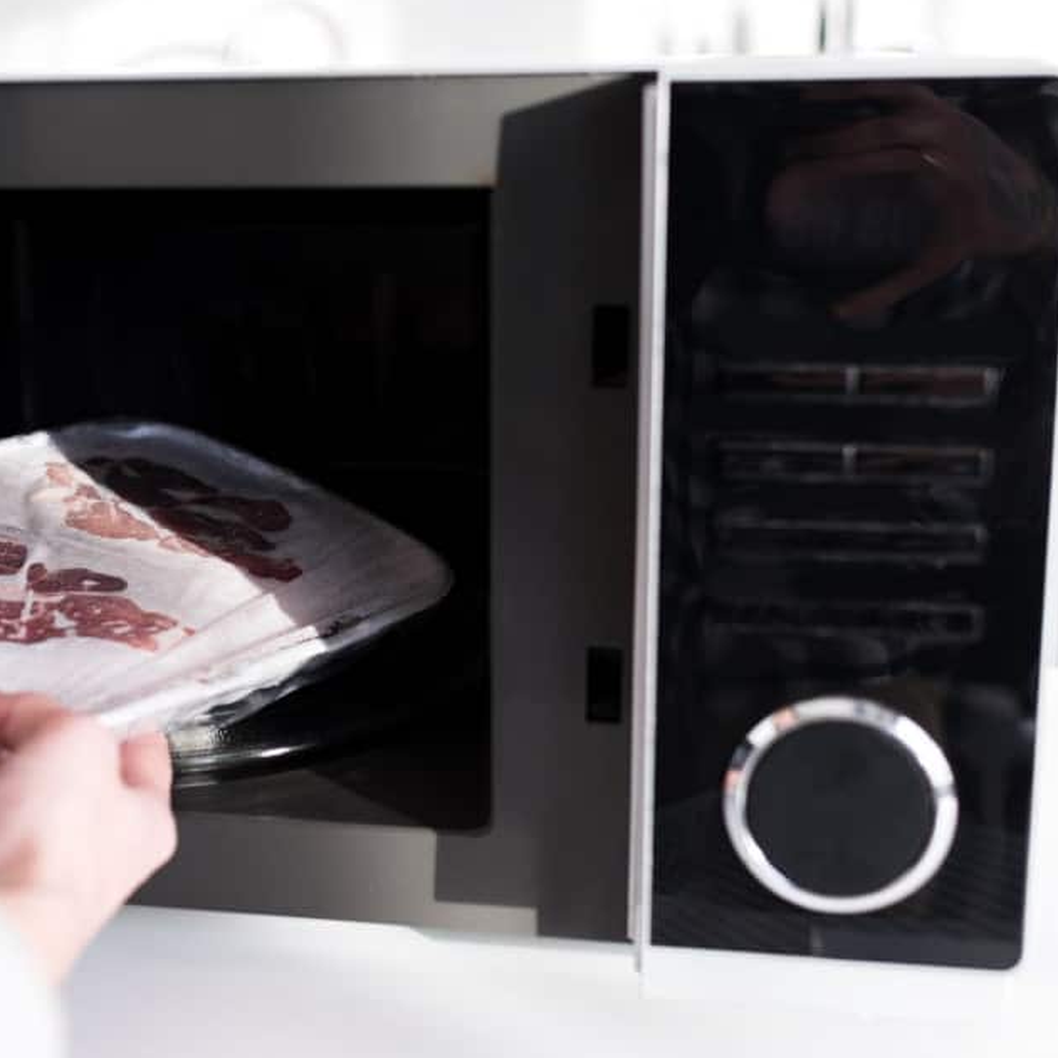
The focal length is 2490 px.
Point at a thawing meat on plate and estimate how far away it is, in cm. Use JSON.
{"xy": [76, 571], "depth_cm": 86.2}
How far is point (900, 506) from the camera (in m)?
0.680
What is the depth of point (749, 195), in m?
0.671
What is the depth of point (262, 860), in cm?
73.9
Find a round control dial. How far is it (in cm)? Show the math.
Location: (838, 803)
Opposite edges: (724, 778), (954, 832)
Span in pixels = √((954 − 724)² + (832 − 778)²) = 236 px
Real span ≈ 6.6 cm
Distance = focal length × real span / span in pixels = 2490 × 6.6 / 236 = 69.6 cm
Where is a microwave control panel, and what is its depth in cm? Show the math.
Location: (858, 511)
Opposite edges: (837, 953), (872, 84)
Span in pixels = √((872 − 837)² + (953 − 84)²) = 870 px
Real span ≈ 23.7 cm
Distance = focal length × real span / span in pixels = 2490 × 23.7 / 870 = 67.8 cm
